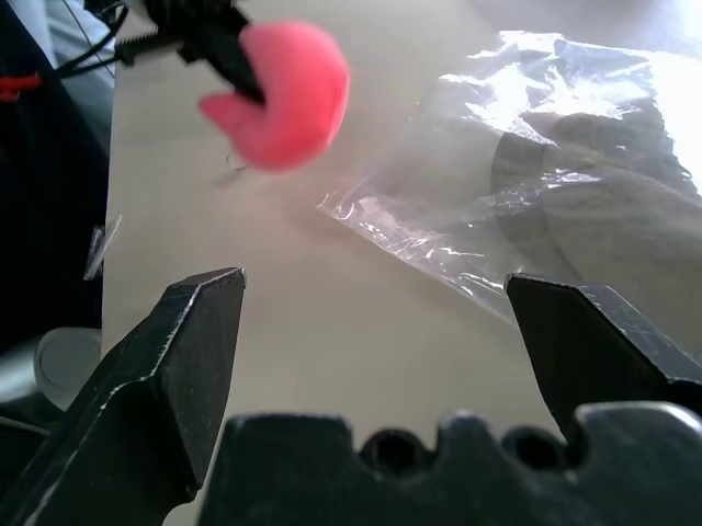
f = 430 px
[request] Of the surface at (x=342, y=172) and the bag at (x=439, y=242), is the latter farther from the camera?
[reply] no
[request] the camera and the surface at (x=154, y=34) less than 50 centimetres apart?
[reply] yes
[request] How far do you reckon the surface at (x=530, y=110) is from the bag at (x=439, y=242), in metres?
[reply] roughly 0.127 metres
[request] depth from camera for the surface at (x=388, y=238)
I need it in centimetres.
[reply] roughly 27.1 centimetres
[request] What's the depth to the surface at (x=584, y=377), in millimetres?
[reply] roughly 73 millimetres
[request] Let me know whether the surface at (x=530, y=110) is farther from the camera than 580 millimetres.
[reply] no
